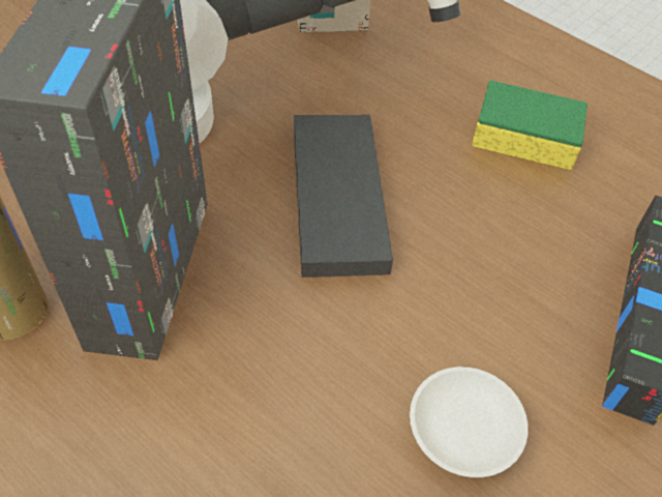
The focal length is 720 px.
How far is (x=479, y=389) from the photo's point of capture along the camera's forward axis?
51.5cm

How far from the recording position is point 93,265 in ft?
1.460

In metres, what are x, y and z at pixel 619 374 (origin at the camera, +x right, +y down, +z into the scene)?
(0.204, 0.089, 0.499)

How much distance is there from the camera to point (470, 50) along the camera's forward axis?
789mm

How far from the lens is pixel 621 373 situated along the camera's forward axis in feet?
1.622

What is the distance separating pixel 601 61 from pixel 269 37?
1.213ft

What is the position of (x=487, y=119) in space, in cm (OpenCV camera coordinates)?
(14.6, -12.0, 66.2)

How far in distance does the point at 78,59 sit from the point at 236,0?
27.5cm

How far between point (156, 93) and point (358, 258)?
8.11 inches

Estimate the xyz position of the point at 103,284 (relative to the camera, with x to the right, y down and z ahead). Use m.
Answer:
(-0.143, 0.023, 0.459)

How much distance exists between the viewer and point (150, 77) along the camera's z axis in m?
0.433

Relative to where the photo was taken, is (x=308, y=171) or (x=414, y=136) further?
(x=414, y=136)

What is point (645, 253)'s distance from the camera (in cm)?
55.6

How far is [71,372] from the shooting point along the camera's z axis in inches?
20.51

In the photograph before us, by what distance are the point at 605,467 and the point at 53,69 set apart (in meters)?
0.427

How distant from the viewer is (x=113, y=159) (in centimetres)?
38.9

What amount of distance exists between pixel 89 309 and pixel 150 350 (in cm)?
5.7

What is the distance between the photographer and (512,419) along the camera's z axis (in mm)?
499

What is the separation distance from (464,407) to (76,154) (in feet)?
1.020
